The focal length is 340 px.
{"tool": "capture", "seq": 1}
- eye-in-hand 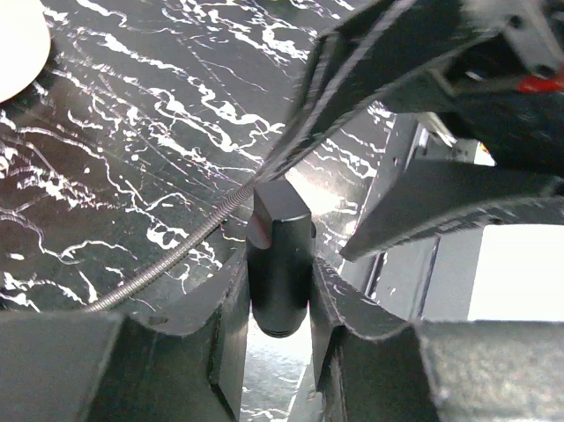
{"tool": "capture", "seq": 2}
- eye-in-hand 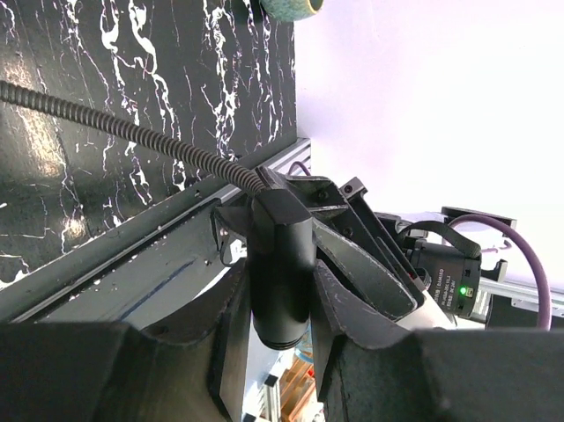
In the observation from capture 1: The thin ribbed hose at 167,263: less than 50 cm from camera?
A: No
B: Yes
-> B: Yes
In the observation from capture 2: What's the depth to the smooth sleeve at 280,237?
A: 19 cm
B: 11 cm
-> B: 11 cm
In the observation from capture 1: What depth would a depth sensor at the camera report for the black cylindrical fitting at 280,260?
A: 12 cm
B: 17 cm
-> A: 12 cm
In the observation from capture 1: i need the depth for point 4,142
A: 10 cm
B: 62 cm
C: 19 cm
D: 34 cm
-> D: 34 cm
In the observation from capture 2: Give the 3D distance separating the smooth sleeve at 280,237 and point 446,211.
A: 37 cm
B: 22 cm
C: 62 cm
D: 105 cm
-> C: 62 cm
